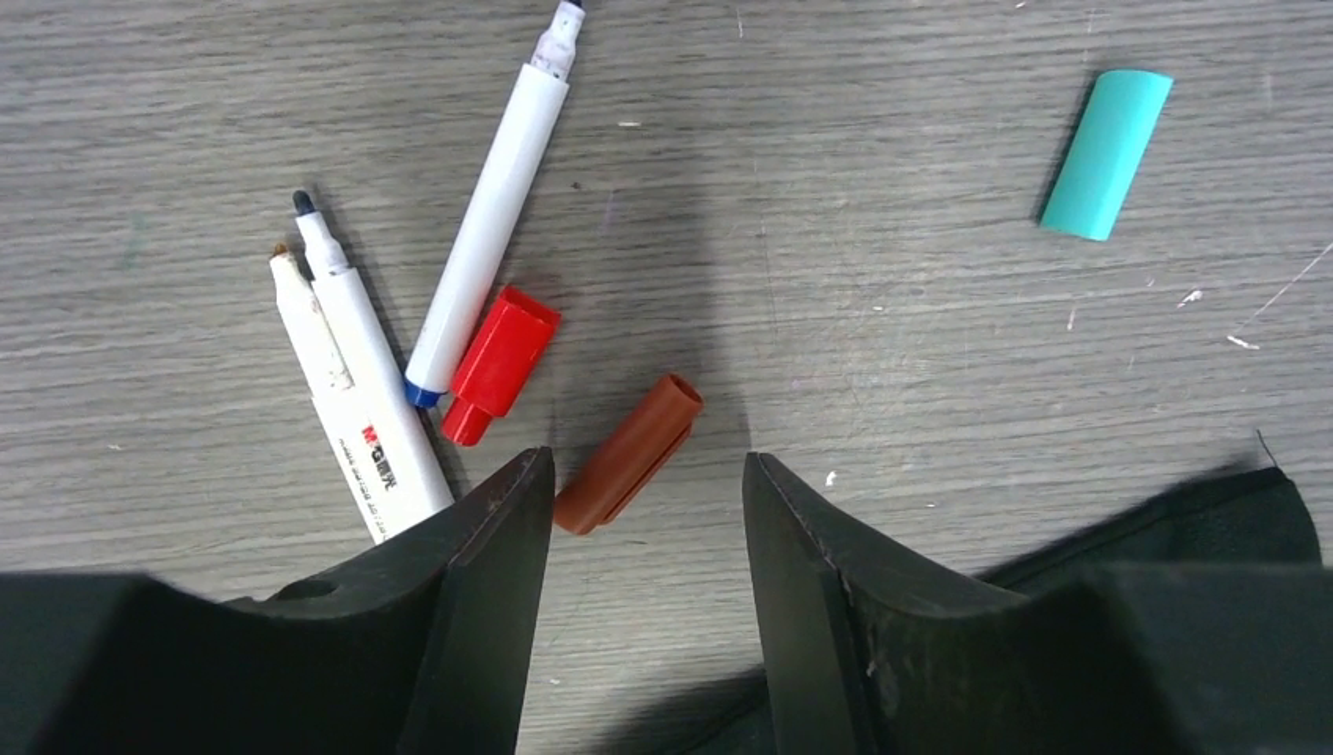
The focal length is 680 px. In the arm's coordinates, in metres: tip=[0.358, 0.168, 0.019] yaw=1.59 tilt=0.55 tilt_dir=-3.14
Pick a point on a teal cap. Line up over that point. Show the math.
Teal cap: pixel (1107, 153)
Spot straight below the gripper: (644, 468)
Error right in the image ≈ 0.088 m
Error up in the image ≈ 0.066 m
Image right, in the arm's axes = (cos(yaw), sin(yaw)) = (cos(1.59), sin(1.59)) = (-0.019, 1.000)
Image up, in the arm's axes = (-sin(yaw), cos(yaw)) = (-1.000, -0.019)
Move = error right × image right + error up × image up = 0.088 × (-0.019, 1.000) + 0.066 × (-1.000, -0.019) = (-0.068, 0.087) m
Target = tip + move = (0.358, 0.168) + (-0.068, 0.087) = (0.290, 0.255) m
Length of the move = √((-0.068)² + 0.087²) = 0.110 m
Already lined up (within 0.02 m)? 0.110 ≥ 0.02, so no
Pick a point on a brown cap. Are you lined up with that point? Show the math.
Brown cap: pixel (627, 458)
Spot straight below the gripper: (644, 468)
Error right in the image ≈ -0.003 m
Error up in the image ≈ 0.003 m
Image right, in the arm's axes = (cos(yaw), sin(yaw)) = (cos(1.59), sin(1.59)) = (-0.019, 1.000)
Image up, in the arm's axes = (-sin(yaw), cos(yaw)) = (-1.000, -0.019)
Move = error right × image right + error up × image up = -0.003 × (-0.019, 1.000) + 0.003 × (-1.000, -0.019) = (-0.003, -0.003) m
Target = tip + move = (0.358, 0.168) + (-0.003, -0.003) = (0.355, 0.165) m
Length of the move = √((-0.003)² + (-0.003)²) = 0.004 m
Lined up (within 0.02 m)? 0.004 < 0.02, so yes
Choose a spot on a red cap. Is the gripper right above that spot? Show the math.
Red cap: pixel (500, 364)
Spot straight below the gripper: (644, 468)
Error right in the image ≈ -0.029 m
Error up in the image ≈ 0.026 m
Image right, in the arm's axes = (cos(yaw), sin(yaw)) = (cos(1.59), sin(1.59)) = (-0.019, 1.000)
Image up, in the arm's axes = (-sin(yaw), cos(yaw)) = (-1.000, -0.019)
Move = error right × image right + error up × image up = -0.029 × (-0.019, 1.000) + 0.026 × (-1.000, -0.019) = (-0.025, -0.029) m
Target = tip + move = (0.358, 0.168) + (-0.025, -0.029) = (0.333, 0.139) m
Length of the move = √((-0.025)² + (-0.029)²) = 0.038 m
Lined up (within 0.02 m)? 0.038 ≥ 0.02, so no
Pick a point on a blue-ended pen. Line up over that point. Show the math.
Blue-ended pen: pixel (491, 219)
Spot straight below the gripper: (644, 468)
Error right in the image ≈ -0.028 m
Error up in the image ≈ 0.054 m
Image right, in the arm's axes = (cos(yaw), sin(yaw)) = (cos(1.59), sin(1.59)) = (-0.019, 1.000)
Image up, in the arm's axes = (-sin(yaw), cos(yaw)) = (-1.000, -0.019)
Move = error right × image right + error up × image up = -0.028 × (-0.019, 1.000) + 0.054 × (-1.000, -0.019) = (-0.053, -0.029) m
Target = tip + move = (0.358, 0.168) + (-0.053, -0.029) = (0.305, 0.139) m
Length of the move = √((-0.053)² + (-0.029)²) = 0.060 m
Already lined up (within 0.02 m)? 0.060 ≥ 0.02, so no
